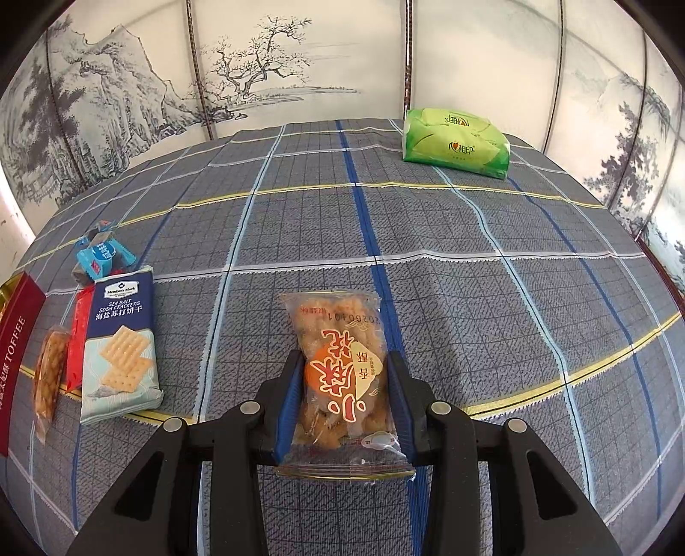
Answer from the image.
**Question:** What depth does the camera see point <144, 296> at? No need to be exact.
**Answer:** 15 cm.

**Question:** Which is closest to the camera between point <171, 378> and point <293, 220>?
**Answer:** Point <171, 378>.

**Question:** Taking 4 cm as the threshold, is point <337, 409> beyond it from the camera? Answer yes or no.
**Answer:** Yes.

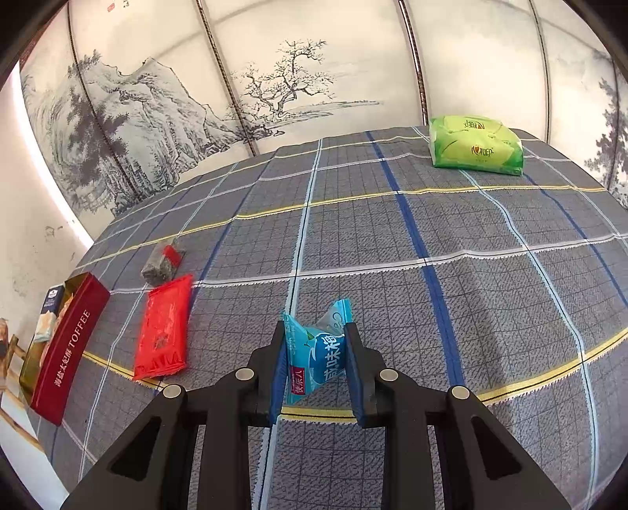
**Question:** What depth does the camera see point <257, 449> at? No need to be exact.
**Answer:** 11 cm.

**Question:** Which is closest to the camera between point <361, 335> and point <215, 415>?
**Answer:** Point <215, 415>.

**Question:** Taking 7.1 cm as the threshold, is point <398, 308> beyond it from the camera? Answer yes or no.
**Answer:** Yes.

